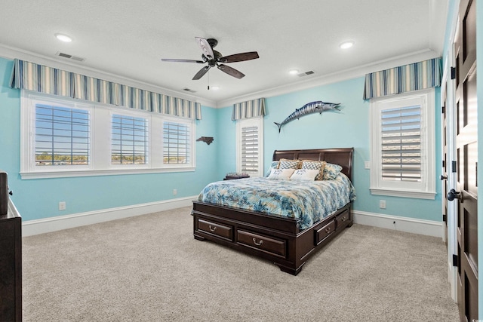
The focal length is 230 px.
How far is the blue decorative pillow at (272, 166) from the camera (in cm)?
462.1
